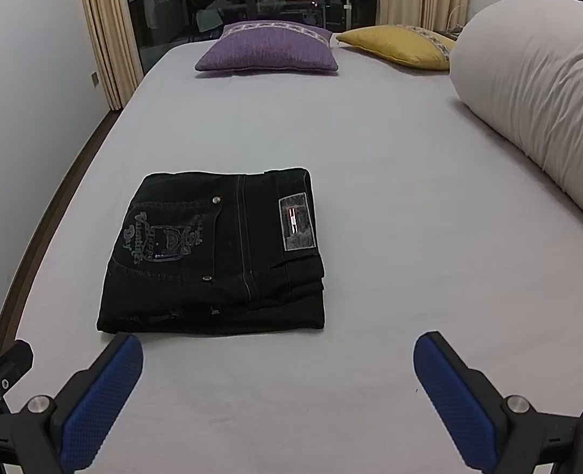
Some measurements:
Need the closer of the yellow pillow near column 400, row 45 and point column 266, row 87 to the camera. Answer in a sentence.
Between the yellow pillow near column 400, row 45 and point column 266, row 87, the one more in the foreground is point column 266, row 87.
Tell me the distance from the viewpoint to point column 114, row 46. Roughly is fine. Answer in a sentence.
In this image, the depth of point column 114, row 46 is roughly 168 cm.
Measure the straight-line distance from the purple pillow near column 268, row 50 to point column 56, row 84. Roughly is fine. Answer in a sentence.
A string stretched from the purple pillow near column 268, row 50 to point column 56, row 84 would measure 132 cm.
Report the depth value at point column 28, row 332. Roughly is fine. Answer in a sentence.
Point column 28, row 332 is at a depth of 33 cm.
